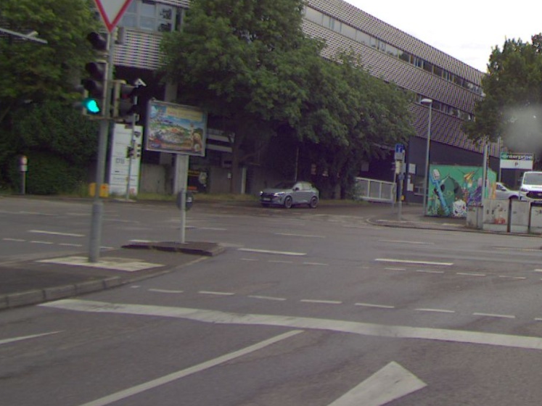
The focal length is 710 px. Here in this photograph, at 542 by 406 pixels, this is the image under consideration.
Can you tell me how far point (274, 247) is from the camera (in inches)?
575

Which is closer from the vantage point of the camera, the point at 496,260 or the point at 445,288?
the point at 445,288

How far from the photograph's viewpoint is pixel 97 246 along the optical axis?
1381 centimetres

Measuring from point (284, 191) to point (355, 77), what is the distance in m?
15.0

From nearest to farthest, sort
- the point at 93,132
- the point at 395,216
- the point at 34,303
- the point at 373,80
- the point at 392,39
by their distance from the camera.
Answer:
the point at 34,303
the point at 395,216
the point at 93,132
the point at 373,80
the point at 392,39

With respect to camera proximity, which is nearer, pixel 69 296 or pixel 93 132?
pixel 69 296

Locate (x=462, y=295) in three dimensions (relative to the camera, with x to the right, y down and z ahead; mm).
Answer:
(2419, 1128, 8813)

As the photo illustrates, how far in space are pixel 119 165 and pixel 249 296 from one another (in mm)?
36096

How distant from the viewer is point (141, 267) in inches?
437

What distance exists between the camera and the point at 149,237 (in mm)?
14365

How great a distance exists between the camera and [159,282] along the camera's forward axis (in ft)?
32.0

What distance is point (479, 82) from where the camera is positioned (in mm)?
74015

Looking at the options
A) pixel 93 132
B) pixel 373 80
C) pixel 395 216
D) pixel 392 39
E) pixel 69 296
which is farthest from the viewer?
pixel 392 39

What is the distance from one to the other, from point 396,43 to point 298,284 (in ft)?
205

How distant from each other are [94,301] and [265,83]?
34.5 meters

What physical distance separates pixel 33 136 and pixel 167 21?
11.9 meters

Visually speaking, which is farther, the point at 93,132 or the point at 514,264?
the point at 93,132

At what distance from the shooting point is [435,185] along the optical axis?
3749 cm

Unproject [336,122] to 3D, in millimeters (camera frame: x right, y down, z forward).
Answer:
(4249, -5012, 45828)

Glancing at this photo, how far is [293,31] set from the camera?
49.4m

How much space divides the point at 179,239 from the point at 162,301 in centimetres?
584

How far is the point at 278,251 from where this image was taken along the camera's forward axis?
13.7 m

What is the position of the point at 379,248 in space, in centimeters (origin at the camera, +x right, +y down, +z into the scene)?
(225, 89, 1457)
